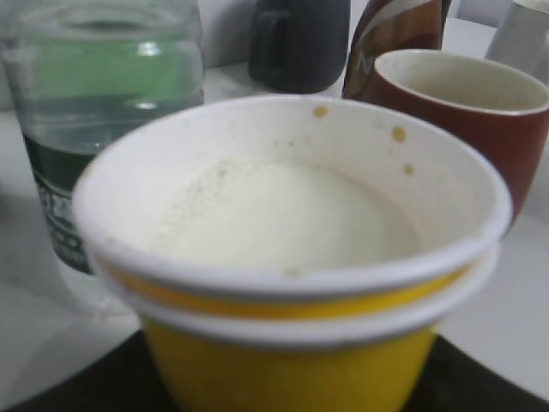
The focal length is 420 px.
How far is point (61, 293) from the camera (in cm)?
17.4
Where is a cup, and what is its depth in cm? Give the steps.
Pixel: (492, 90)
Endpoints: (401, 51), (539, 161)
Apparent size = √((539 − 401)² + (161 − 51)²) = 176 px
Physical size ≈ 8.2 cm
Depth = focal length × physical size / apparent size = 420 × 8.2 / 176 = 19.6 cm
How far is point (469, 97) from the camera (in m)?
0.220
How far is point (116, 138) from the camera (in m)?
0.122
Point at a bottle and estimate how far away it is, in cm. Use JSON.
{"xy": [96, 69], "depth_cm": 11.5}
